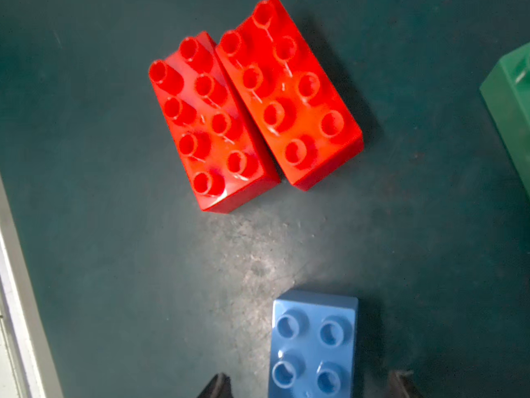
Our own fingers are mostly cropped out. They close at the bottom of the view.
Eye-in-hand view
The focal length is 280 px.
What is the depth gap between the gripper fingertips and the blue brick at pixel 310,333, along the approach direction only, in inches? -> 0.5
